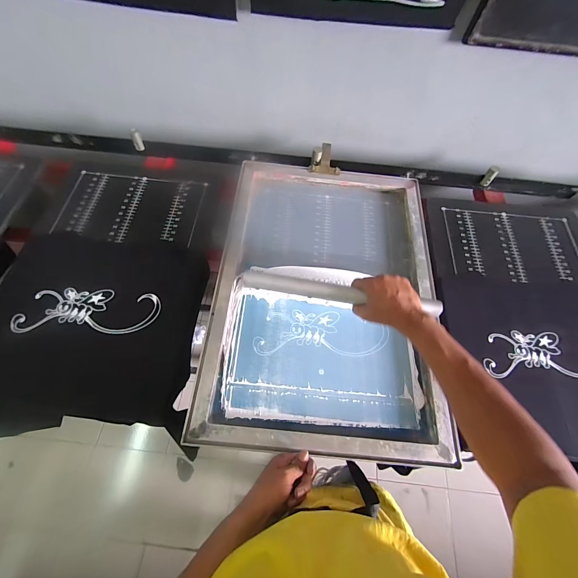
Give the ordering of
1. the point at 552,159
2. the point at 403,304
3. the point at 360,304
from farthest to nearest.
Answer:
the point at 552,159, the point at 360,304, the point at 403,304

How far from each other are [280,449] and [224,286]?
0.319 m

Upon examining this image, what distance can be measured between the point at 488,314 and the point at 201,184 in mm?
748

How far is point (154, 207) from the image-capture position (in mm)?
698

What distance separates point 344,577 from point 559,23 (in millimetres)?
941

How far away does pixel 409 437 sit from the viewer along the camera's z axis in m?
0.521

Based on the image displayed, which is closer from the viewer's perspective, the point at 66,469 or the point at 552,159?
the point at 552,159

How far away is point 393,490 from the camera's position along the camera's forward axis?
3.824 ft

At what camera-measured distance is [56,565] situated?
1.013m

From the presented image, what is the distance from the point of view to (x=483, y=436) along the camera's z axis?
1.147 ft

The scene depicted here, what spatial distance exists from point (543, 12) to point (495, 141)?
25.2 centimetres

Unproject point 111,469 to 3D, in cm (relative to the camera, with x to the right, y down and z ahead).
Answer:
(-72.5, 73.6, 115.4)

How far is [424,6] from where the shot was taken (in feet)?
1.724

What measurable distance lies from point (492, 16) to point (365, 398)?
80.8 cm

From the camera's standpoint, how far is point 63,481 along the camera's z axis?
3.744 ft

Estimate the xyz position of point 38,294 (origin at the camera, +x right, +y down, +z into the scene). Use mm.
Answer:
(-514, 10, 579)

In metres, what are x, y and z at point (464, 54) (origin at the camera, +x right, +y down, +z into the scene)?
(0.384, -0.514, 0.620)

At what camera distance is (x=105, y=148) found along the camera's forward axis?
784 millimetres

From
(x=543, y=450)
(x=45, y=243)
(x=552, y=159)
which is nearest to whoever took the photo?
(x=543, y=450)

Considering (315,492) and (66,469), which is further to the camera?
(66,469)

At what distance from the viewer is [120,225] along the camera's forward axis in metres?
0.665

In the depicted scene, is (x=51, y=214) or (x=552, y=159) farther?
(x=552, y=159)

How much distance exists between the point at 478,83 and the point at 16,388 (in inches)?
46.88
